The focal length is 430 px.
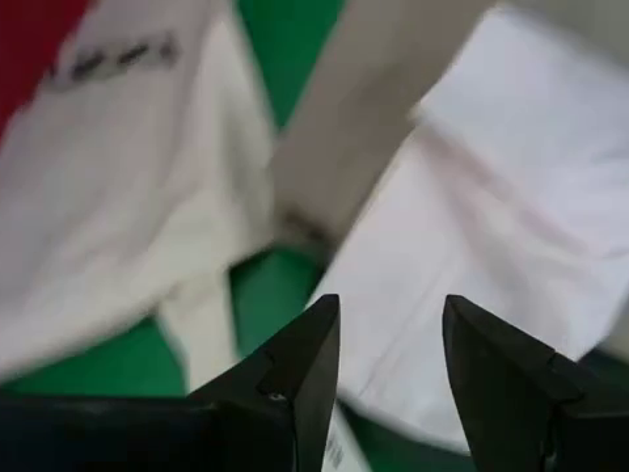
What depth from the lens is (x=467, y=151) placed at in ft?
0.626

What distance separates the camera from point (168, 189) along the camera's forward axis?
0.245m

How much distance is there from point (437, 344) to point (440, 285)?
1.04 inches

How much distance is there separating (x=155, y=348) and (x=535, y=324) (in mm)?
187

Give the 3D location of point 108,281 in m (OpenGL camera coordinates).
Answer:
(-0.106, -0.023, -0.224)

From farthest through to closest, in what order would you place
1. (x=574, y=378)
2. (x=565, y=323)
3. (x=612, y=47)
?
(x=612, y=47) > (x=565, y=323) > (x=574, y=378)

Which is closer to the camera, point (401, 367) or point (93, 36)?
point (401, 367)

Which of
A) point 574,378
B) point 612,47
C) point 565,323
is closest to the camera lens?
point 574,378

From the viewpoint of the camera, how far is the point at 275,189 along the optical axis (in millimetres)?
206

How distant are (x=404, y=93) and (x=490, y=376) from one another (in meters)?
0.192

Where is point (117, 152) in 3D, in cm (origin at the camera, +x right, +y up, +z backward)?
(-12.2, 5.2, -27.0)

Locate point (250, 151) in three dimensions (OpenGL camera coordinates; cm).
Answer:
(-3.8, 5.1, -25.7)

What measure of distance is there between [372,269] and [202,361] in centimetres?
10.0

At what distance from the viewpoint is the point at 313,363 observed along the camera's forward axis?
6.9 centimetres

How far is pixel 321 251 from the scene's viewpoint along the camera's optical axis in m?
0.211

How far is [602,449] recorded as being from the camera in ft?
0.149

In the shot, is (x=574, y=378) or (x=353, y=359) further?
(x=353, y=359)

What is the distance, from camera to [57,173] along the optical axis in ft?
0.862

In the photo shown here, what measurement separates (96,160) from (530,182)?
24.5 cm

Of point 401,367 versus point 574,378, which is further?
point 401,367

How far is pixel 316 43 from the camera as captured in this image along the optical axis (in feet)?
1.033

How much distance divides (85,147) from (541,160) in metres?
0.260

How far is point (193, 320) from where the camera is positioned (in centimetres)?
22.2
